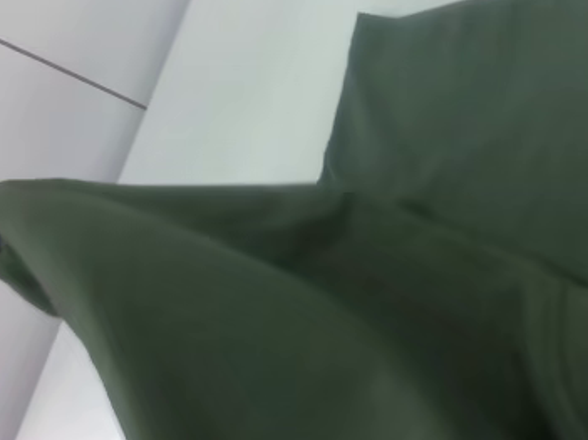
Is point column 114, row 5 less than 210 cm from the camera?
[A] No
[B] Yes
B

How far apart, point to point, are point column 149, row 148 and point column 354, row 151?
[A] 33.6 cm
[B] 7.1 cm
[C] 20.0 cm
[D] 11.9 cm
A

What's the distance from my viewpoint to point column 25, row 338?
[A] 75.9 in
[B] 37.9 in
B

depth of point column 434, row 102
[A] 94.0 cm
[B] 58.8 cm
B

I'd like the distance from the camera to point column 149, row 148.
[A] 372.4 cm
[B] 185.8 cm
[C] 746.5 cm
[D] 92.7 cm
D

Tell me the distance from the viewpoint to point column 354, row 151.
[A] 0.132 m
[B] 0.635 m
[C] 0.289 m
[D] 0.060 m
B

